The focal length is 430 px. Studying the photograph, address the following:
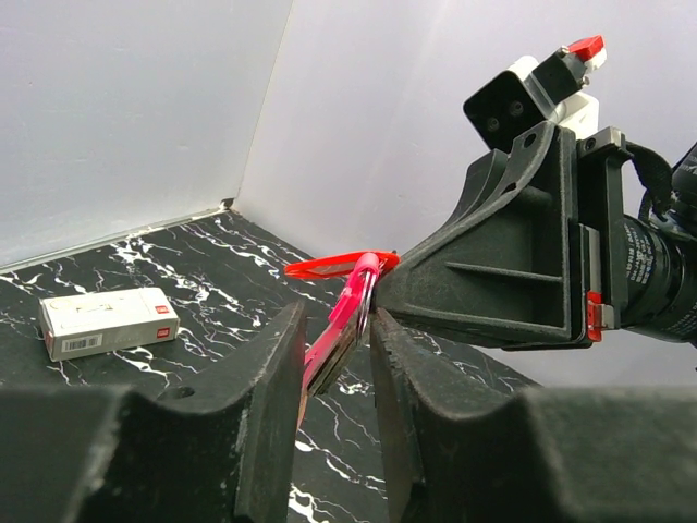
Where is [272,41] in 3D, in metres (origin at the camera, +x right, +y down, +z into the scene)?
(-0.115, -0.378, 0.722)

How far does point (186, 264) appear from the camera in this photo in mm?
590

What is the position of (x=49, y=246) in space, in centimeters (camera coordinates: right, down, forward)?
(-35.3, -2.1, 51.2)

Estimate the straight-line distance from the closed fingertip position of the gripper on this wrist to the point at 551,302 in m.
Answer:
0.091

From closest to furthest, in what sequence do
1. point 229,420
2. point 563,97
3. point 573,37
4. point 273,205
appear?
point 229,420 → point 563,97 → point 573,37 → point 273,205

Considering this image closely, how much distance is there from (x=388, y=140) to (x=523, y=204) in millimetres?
534

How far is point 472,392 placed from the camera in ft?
0.250

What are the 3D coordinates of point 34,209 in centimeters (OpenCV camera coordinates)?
(-35.4, -6.3, 48.8)

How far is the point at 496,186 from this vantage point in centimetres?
21.1

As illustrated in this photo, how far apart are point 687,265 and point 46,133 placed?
0.576 meters

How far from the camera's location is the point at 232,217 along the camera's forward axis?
770 millimetres

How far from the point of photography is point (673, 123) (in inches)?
20.81

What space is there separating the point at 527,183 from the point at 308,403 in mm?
336

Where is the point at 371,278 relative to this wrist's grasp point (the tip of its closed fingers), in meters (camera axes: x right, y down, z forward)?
(0.013, -0.014, 0.003)

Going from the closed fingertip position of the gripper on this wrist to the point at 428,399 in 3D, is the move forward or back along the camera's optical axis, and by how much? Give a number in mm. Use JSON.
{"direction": "back", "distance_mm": 77}

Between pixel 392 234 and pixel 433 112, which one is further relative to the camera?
pixel 392 234

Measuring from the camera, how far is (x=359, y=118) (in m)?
0.701

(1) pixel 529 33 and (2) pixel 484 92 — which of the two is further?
(1) pixel 529 33

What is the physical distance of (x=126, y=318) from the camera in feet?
1.345

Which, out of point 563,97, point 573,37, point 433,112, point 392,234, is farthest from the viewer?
point 392,234

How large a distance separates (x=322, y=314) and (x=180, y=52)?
0.405 metres

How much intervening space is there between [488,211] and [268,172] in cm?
67.5

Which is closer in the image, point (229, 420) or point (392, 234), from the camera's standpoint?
point (229, 420)

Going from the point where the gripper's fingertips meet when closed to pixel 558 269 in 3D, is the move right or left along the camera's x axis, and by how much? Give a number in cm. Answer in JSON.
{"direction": "right", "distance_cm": 9.2}

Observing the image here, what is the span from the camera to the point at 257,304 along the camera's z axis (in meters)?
0.564

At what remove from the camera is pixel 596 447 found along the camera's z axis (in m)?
0.031

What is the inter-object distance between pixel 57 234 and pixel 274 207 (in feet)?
1.239
